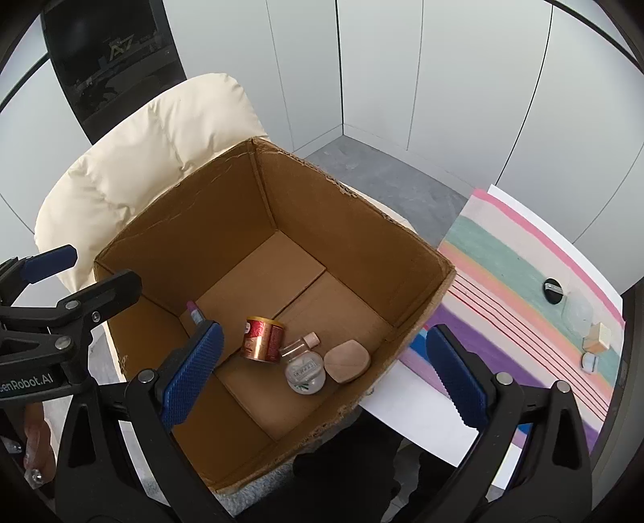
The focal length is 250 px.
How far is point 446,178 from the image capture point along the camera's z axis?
106.3 cm

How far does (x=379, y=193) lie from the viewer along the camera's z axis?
42.99 inches

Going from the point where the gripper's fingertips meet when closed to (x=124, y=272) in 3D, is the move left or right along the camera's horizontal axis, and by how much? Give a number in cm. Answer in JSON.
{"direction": "left", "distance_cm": 10.3}

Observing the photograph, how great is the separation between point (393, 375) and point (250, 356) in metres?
0.20

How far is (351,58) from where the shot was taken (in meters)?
0.92

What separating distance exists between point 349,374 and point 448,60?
1049 millimetres

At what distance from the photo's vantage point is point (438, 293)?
0.575 ft

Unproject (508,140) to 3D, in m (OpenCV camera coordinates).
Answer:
(0.720, -0.442, 0.685)

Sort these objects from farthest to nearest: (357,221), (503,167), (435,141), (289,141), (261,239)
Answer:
(289,141) → (435,141) → (503,167) → (261,239) → (357,221)

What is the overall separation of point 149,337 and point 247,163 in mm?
270

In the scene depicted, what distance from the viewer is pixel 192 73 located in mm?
579

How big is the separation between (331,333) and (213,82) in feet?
1.66

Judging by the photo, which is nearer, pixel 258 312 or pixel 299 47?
pixel 258 312

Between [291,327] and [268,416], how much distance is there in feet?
0.50

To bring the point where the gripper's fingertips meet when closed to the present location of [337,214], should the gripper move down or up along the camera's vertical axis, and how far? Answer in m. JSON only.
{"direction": "up", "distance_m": 0.082}

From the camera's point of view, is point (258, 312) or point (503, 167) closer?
point (258, 312)

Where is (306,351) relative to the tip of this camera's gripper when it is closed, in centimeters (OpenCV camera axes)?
(-2.5, 10.7, 22.1)

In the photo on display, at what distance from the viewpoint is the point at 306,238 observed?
0.40m

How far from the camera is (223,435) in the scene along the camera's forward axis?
0.20 m

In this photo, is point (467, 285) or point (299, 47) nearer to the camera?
point (467, 285)

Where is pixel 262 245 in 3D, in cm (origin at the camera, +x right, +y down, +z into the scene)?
(-11.5, -1.7, 46.7)

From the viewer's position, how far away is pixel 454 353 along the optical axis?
81 mm

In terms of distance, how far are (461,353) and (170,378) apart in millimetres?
106

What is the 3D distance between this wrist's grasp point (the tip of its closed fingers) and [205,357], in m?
0.06

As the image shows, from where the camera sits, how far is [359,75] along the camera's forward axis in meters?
0.97

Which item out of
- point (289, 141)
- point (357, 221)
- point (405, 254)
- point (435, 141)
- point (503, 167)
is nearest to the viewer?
point (405, 254)

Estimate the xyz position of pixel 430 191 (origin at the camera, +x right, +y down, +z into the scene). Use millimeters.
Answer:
(514, -298, 1077)
